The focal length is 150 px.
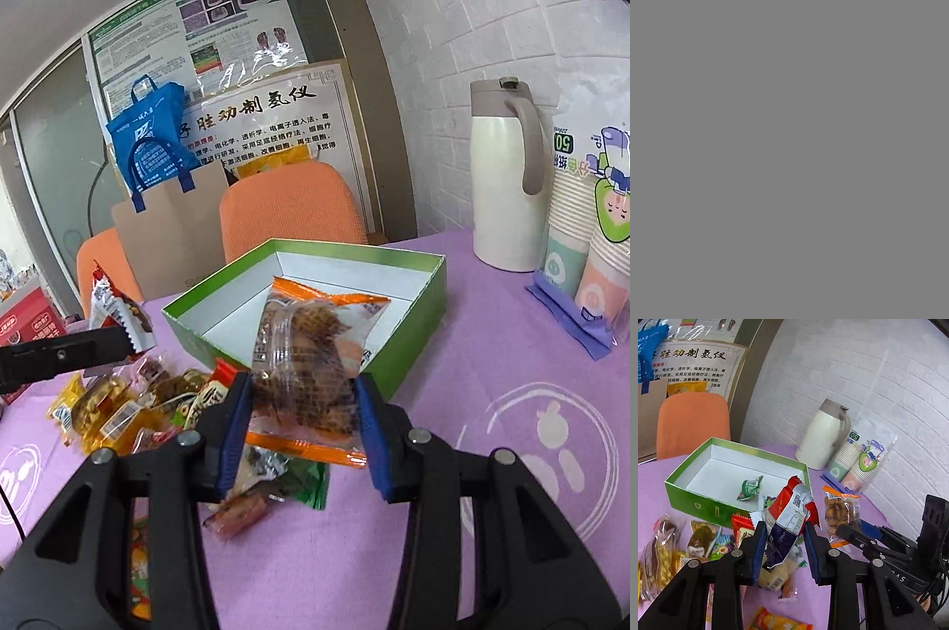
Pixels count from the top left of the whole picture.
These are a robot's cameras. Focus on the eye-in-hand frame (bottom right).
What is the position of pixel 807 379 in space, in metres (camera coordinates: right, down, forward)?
(0.075, -0.460, 0.607)

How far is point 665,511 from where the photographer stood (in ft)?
0.657

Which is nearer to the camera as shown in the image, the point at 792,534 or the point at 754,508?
the point at 792,534

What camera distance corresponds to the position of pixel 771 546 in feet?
0.325

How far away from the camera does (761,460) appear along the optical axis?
15.58 inches

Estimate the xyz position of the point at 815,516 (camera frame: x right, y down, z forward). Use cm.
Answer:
(1.8, 3.4, 11.4)

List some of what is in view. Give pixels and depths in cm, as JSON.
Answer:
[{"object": "white thermos jug", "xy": [823, 438], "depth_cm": 48.8}, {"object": "green box", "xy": [694, 503], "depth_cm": 20.5}, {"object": "cookie bag", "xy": [841, 510], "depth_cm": 18.1}]

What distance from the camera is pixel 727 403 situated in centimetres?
88.5

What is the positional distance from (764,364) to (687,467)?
0.924 meters

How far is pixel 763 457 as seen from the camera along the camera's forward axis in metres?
0.392

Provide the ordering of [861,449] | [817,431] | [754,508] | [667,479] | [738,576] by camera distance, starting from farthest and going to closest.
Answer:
[817,431], [861,449], [754,508], [667,479], [738,576]

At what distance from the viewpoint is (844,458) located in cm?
47.2

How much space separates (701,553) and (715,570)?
13.9cm

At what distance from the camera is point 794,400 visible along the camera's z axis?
684 millimetres

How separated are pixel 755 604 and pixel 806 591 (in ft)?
0.295

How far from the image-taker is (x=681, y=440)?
1.611 feet

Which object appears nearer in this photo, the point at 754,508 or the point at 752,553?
the point at 752,553

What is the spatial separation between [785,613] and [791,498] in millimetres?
199
